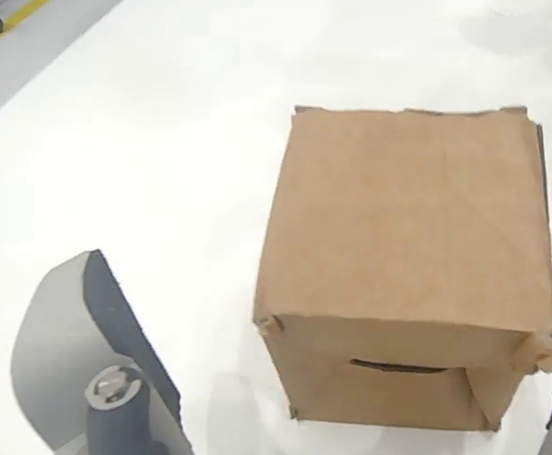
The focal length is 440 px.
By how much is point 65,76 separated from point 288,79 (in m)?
0.156

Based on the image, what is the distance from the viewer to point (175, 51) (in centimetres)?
34.1

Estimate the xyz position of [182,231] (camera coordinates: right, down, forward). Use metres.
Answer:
(-0.046, 0.002, 0.235)

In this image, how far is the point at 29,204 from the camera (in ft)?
0.868

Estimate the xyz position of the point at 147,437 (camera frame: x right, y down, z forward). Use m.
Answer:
(-0.021, 0.035, 0.074)

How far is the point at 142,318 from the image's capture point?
0.206 metres

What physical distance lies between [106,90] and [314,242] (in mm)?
258

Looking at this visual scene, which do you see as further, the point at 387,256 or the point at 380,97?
the point at 380,97

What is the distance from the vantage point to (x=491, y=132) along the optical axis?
129 millimetres

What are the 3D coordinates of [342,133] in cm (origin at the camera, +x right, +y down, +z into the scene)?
(2.1, -3.0, 14.0)

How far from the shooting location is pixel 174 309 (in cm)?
20.7

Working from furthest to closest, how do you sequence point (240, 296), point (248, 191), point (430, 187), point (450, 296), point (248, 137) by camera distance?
point (248, 137), point (248, 191), point (240, 296), point (430, 187), point (450, 296)

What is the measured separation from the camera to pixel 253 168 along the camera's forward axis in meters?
0.256

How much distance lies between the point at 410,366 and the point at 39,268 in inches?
7.60

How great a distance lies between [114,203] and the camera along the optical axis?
0.255 m

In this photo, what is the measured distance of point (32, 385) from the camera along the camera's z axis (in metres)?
0.086

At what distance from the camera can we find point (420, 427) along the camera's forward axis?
152 millimetres

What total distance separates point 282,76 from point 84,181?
0.138 meters

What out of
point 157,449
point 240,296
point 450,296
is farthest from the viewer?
point 240,296

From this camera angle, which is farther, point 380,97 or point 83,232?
point 380,97

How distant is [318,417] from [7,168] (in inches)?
9.36

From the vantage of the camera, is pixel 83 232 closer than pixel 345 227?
No
